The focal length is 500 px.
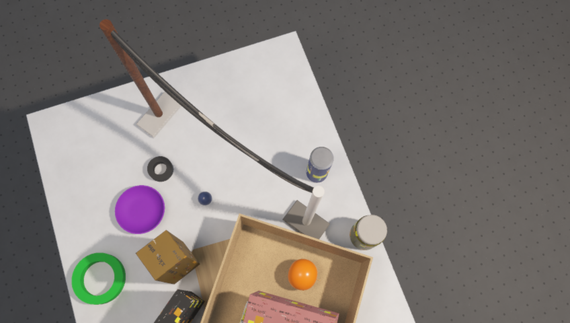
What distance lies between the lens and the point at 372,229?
1.095 m

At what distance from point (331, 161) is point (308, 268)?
0.238 metres

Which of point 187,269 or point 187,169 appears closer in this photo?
point 187,269

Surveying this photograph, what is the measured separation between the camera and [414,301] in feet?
5.737

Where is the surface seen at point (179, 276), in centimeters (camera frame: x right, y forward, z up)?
(-23.3, 110.5, -25.2)

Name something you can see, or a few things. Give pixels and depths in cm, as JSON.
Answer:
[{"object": "ball", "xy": [204, 198], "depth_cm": 117.7}, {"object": "can", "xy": [319, 164], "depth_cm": 110.2}, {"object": "box", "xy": [167, 258], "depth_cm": 97.4}]

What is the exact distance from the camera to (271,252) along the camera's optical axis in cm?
117.7

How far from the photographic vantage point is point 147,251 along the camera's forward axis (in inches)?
38.46

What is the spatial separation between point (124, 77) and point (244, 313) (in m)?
1.219

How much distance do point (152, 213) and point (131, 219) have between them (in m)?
0.051

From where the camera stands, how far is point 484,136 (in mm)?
1922

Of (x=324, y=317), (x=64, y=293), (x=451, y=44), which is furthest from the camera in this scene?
(x=451, y=44)

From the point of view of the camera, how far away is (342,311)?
1145 millimetres

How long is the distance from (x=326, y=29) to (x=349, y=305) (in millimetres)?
1238

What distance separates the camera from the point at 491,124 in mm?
1936

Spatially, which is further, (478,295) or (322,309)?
(478,295)

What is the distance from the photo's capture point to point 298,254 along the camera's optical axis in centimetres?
117.7

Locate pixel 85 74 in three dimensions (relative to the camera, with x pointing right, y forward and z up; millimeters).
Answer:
(-777, 1953, 338)
